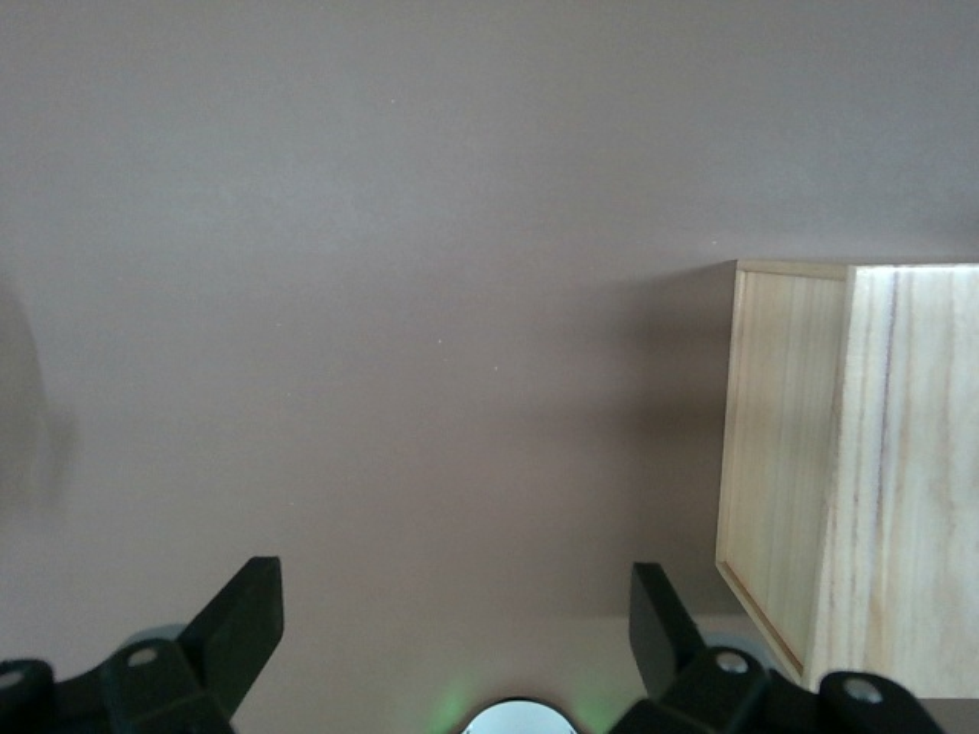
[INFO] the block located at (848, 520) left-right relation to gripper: Right
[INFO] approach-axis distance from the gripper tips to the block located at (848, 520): 27.2 cm
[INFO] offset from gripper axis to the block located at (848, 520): Right: 27.5 cm; down: 7.2 cm
